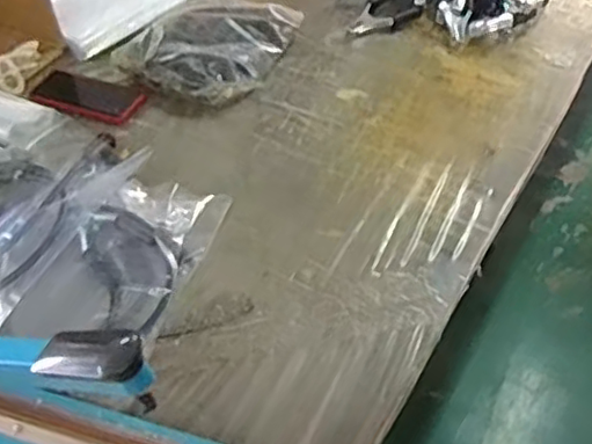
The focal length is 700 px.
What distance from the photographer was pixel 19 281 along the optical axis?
0.801 metres

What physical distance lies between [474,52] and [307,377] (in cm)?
70.9

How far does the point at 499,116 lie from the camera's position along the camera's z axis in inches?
42.59

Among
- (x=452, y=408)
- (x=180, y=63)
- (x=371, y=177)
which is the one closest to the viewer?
(x=371, y=177)

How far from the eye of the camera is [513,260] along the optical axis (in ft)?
6.272

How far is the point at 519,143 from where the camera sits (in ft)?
3.390

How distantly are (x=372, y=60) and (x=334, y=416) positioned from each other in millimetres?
673

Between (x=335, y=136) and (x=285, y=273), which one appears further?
(x=335, y=136)

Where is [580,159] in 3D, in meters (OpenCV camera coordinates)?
(0.907, -0.198, 2.173)

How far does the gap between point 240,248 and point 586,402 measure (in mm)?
1068

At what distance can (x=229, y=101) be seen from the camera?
108.6cm

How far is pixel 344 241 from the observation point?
89.5cm

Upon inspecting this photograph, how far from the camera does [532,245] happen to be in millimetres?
1921

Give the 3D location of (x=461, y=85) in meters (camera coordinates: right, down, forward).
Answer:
(0.272, -0.223, 1.140)

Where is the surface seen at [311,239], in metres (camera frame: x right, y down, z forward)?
(0.021, 0.023, 0.895)

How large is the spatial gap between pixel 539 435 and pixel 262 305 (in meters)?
0.953

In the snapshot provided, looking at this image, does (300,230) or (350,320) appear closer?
(350,320)

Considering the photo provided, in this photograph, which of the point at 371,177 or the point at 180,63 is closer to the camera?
the point at 371,177

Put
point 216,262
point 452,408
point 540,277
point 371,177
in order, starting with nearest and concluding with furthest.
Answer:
point 216,262
point 371,177
point 452,408
point 540,277

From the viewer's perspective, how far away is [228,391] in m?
0.742

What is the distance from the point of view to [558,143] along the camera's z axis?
229.0cm

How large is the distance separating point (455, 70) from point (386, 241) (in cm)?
42.1

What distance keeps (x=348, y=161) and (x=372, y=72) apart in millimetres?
232
